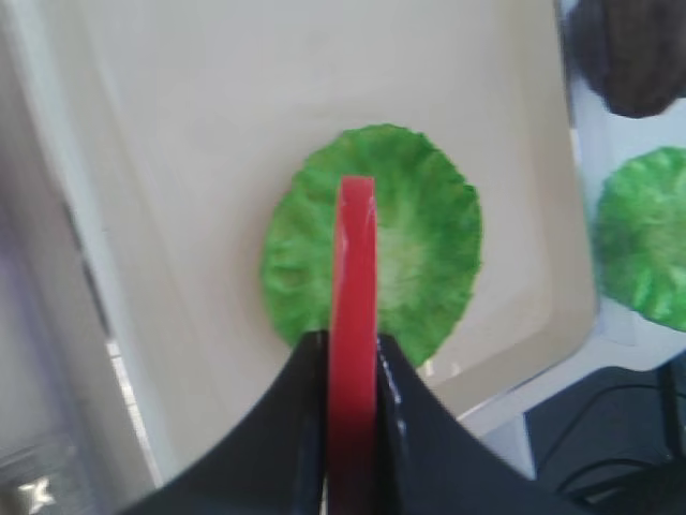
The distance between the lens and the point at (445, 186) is 260 millimetres.
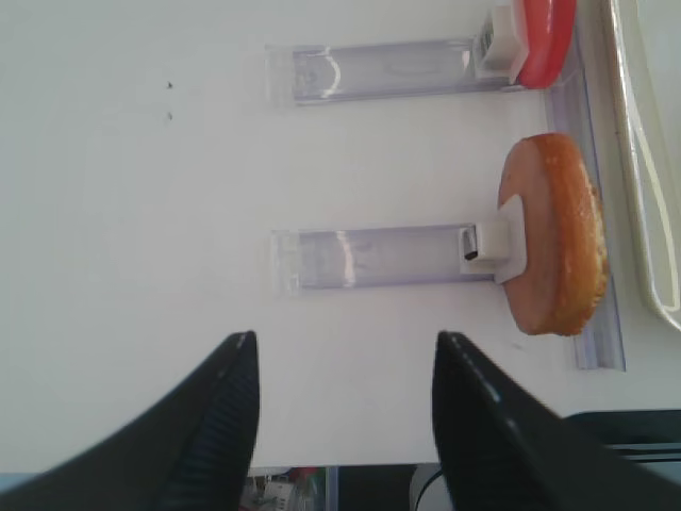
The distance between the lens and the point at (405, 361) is 291 millimetres.
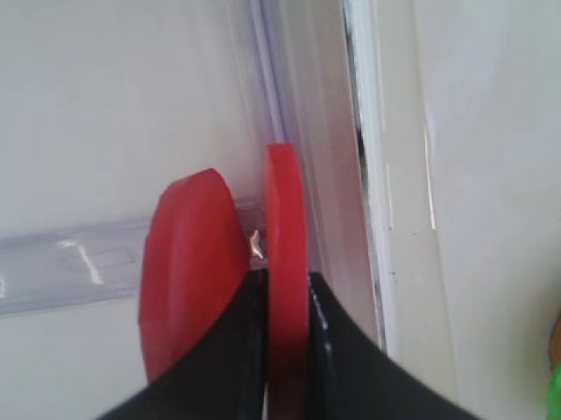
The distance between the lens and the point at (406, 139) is 155 millimetres.
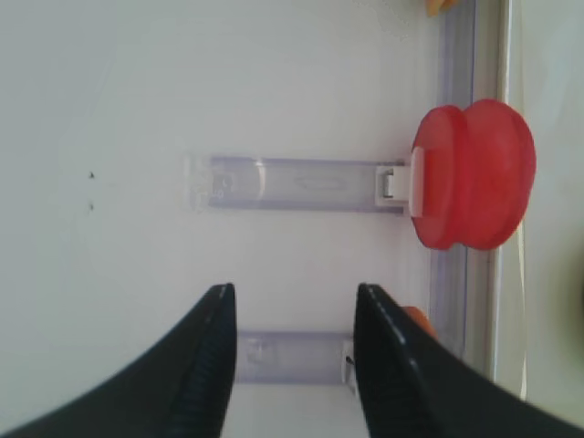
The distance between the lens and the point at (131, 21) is 295 millimetres.
